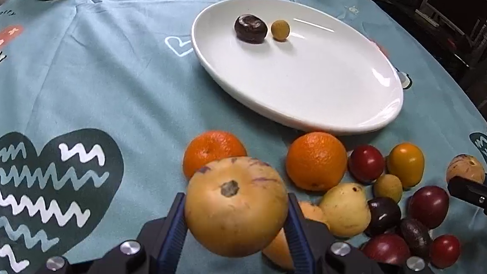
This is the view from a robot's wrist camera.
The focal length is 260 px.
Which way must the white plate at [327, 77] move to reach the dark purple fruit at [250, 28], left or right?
left
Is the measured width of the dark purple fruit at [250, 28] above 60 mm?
no
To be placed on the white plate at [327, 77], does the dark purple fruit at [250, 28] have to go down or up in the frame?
down
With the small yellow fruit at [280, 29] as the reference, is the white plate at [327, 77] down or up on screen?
down
